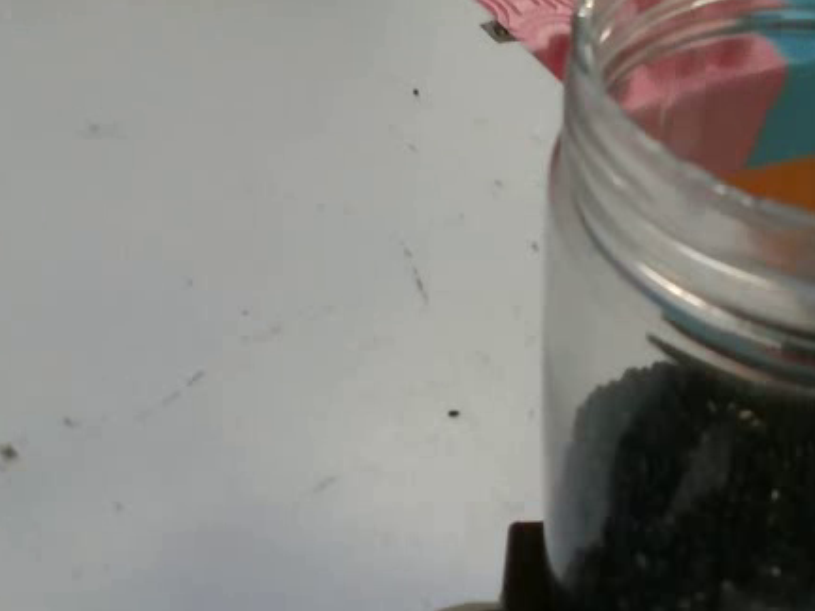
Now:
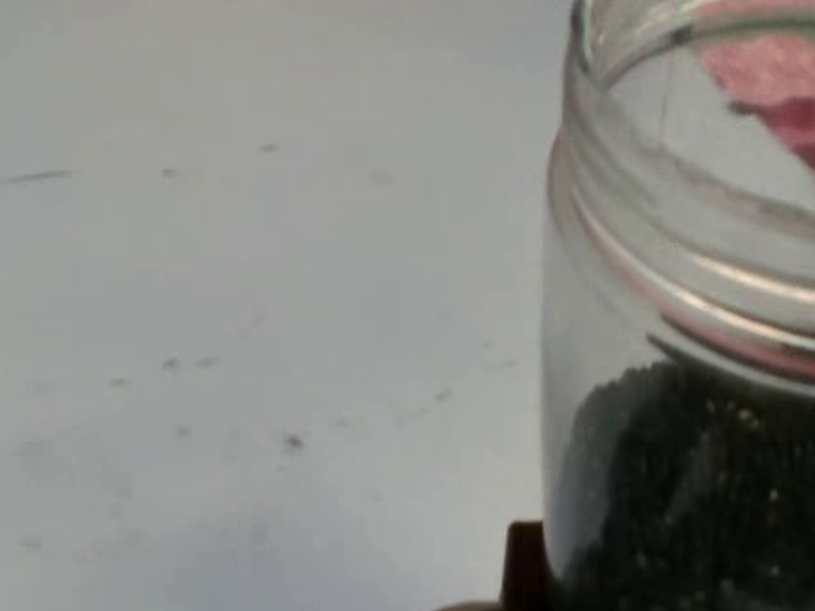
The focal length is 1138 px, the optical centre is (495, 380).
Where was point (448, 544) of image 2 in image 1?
[216, 552]
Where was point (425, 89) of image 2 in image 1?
[145, 31]
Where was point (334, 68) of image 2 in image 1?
[32, 13]
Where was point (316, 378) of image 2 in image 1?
[32, 372]
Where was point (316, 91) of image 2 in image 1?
[10, 40]
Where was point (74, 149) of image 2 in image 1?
out of view
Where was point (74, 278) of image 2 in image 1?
out of view
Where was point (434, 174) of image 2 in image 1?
[164, 124]
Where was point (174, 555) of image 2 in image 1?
out of view
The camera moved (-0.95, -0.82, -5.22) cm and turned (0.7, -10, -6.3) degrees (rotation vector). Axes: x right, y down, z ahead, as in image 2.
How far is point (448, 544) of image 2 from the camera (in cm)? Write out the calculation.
Match in image 1: (216, 552)
Lens distortion: small
Without the rotation = (216, 552) rotated by (-0.7, 10, 6.3) degrees = (402, 541)
Parallax in x = 402 - 448 = -46 px
Pixels from centre = 402 - 495 = -93 px
Depth = (focal length * move right - pixels from centre * move ahead) / parallax = (1138 * (-0.95) - (-93) * (-5.22)) / (-46) = (-1081.1 - 485.46) / (-46) = -1566.56 / (-46) = 34.1 cm
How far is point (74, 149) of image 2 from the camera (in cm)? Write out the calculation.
Match in image 1: out of view, so can't triangulate
Estimated depth ≈ 47.1 cm
